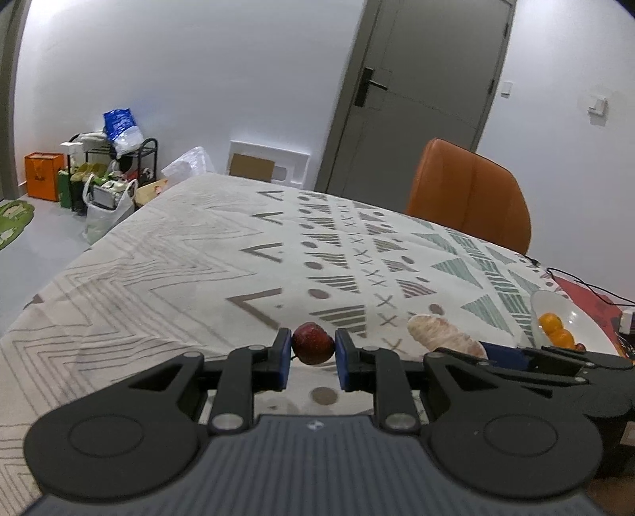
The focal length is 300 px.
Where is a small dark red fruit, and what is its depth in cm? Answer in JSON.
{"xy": [314, 346], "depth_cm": 13.2}
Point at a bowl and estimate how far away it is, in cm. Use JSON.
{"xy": [554, 301], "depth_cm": 31.6}
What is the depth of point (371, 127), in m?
1.51
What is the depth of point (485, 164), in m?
0.76
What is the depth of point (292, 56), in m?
1.29
